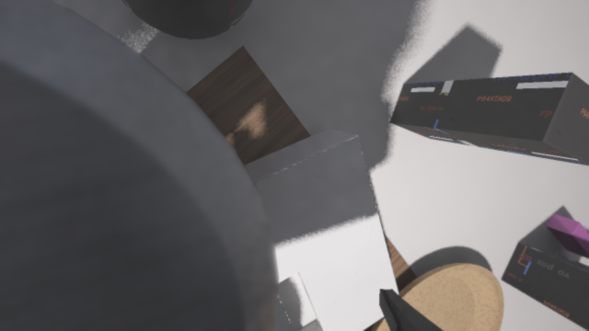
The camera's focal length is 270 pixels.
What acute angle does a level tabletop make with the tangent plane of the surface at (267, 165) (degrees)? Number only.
90
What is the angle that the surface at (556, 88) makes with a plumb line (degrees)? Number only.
0
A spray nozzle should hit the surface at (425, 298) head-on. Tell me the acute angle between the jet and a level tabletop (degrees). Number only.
90
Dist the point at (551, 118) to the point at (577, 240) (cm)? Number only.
26
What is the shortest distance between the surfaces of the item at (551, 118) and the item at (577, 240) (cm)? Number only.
20
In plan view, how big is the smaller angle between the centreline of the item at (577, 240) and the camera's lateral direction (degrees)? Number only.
37
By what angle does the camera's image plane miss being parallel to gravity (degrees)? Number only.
66
